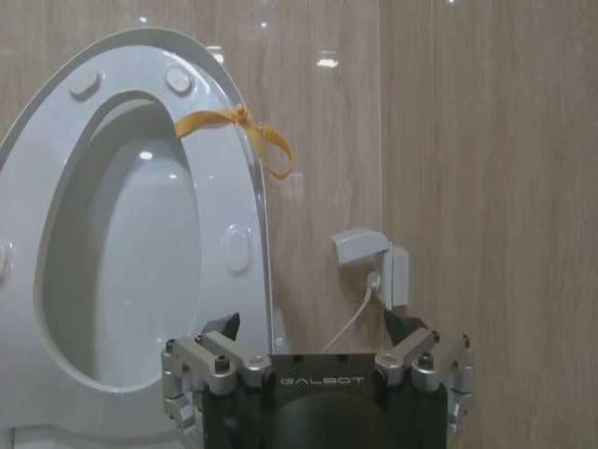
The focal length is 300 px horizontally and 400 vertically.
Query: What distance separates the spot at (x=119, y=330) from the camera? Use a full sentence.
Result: Looking through the camera, the spot at (x=119, y=330) is about 425 mm away.
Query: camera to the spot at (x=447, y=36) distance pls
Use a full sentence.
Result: The range from the camera to the spot at (x=447, y=36) is 458 mm.
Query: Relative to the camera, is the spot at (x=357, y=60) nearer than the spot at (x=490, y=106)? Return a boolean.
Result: False
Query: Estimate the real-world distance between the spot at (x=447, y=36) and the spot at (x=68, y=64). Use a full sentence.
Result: The spot at (x=447, y=36) and the spot at (x=68, y=64) sit about 575 mm from each other.
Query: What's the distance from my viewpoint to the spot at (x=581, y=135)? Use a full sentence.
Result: From the look of it, the spot at (x=581, y=135) is 257 mm from the camera.
